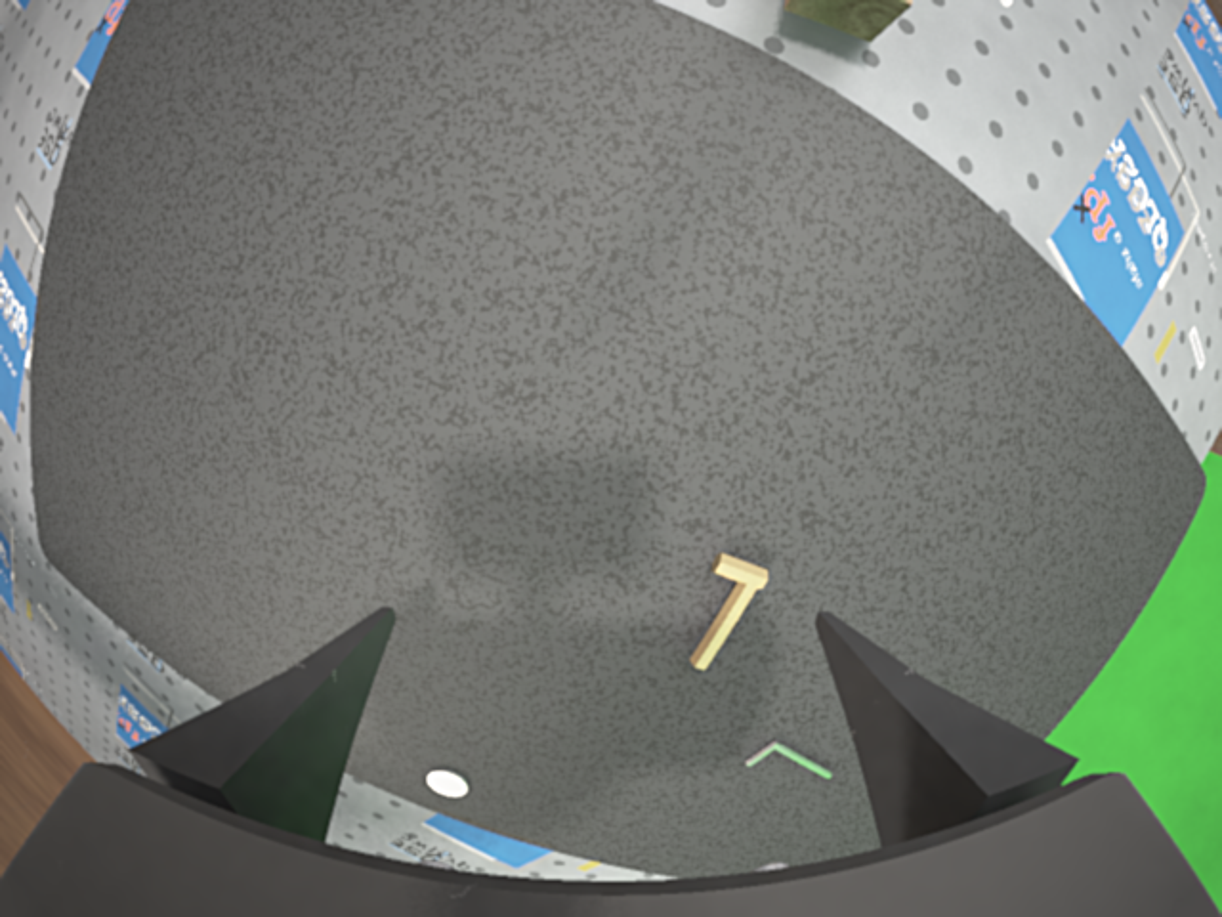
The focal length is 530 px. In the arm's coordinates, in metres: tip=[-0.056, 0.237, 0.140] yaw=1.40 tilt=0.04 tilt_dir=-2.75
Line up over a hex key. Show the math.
Hex key: at (732, 606)
Going straight down, the gripper lands at: (609, 531)
Error right in the picture: about 0.041 m
Error up in the picture: about -0.023 m
Picture right, in the arm's axes = (cos(yaw), sin(yaw)) = (cos(1.40), sin(1.40)) = (0.170, 0.985)
Picture up, in the arm's axes = (-sin(yaw), cos(yaw)) = (-0.985, 0.170)
Move = error right * picture right + error up * picture up = 0.041 * (0.170, 0.985) + (-0.023) * (-0.985, 0.170) = (0.030, 0.036) m
New position = tip + move = (-0.056, 0.237) + (0.030, 0.036) = (-0.026, 0.273) m
Distance to move = sqrt(0.030^2 + 0.036^2) = 0.047 m
Lined up to begin with (within 0.02 m)? 0.047 >= 0.02, so no
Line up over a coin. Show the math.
Coin: at (447, 782)
Going straight down, the gripper lands at: (609, 531)
Error right in the picture: about -0.072 m
Error up in the picture: about -0.131 m
Picture right, in the arm's axes = (cos(yaw), sin(yaw)) = (cos(1.40), sin(1.40)) = (0.170, 0.985)
Picture up, in the arm's axes = (-sin(yaw), cos(yaw)) = (-0.985, 0.170)
Move = error right * picture right + error up * picture up = -0.072 * (0.170, 0.985) + (-0.131) * (-0.985, 0.170) = (0.117, -0.093) m
New position = tip + move = (-0.056, 0.237) + (0.117, -0.093) = (0.061, 0.144) m
Distance to move = sqrt(0.117^2 + (-0.093)^2) = 0.149 m
Lined up to begin with (within 0.02 m)? 0.149 >= 0.02, so no
